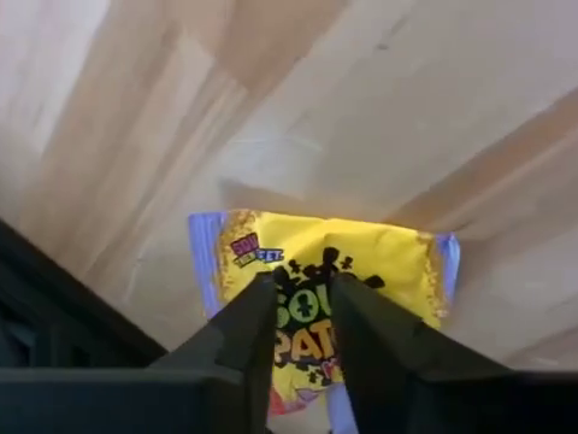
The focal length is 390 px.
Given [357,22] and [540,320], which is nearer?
[357,22]

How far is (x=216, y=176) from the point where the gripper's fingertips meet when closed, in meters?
0.042

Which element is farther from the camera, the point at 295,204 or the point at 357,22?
the point at 295,204

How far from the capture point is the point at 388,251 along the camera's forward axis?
100mm

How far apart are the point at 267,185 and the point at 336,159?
0.071ft

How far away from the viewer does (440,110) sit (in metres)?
0.091

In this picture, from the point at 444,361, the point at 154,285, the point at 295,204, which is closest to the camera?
the point at 444,361

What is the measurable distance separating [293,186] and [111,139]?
0.059 metres

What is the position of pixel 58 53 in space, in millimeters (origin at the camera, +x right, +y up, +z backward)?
(-65, 46, -106)

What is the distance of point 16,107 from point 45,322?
8.4cm

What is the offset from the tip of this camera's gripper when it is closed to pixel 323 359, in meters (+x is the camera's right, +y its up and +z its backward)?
(0.006, -0.021, -0.003)

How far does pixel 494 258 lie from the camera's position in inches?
4.24

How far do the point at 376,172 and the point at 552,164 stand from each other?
0.128 ft

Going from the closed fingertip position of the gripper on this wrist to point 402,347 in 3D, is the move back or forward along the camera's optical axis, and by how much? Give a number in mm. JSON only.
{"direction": "back", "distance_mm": 44}

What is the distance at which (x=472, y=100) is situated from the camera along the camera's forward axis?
8.8cm

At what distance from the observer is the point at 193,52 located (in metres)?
0.097

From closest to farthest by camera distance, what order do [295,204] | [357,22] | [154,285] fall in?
[357,22] < [295,204] < [154,285]

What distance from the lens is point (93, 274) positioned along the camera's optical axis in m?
0.157

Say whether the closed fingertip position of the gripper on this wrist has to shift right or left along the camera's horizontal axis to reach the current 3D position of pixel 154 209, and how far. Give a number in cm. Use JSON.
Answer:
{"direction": "left", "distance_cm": 4.9}

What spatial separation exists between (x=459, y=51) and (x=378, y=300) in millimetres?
55

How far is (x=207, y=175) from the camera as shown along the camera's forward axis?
0.116m

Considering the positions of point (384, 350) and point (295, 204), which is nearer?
point (384, 350)

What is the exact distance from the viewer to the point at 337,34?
0.087m

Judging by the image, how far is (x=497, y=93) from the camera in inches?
3.39

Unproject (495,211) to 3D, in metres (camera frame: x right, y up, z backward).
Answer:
(0.052, 0.001, -0.100)

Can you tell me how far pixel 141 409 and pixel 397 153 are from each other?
0.083 m

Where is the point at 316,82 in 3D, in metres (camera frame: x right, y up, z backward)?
(0.006, 0.032, -0.094)
